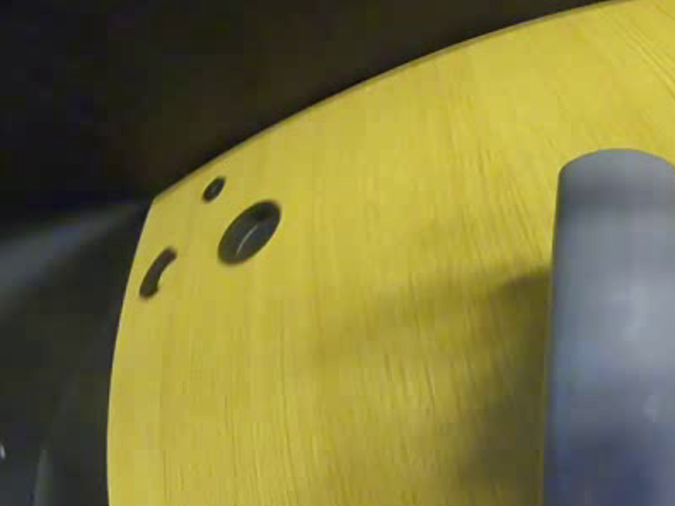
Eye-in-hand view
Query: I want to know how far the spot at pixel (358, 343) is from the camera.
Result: 268 mm.
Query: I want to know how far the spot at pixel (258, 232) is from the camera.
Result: 380 mm.
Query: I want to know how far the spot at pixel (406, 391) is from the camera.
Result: 235 mm.
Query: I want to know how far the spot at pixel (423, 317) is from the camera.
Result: 255 mm.
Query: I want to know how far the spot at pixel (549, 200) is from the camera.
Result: 258 mm.
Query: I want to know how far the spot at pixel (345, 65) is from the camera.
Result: 391 mm.
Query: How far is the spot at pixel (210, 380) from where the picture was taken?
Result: 322 mm.
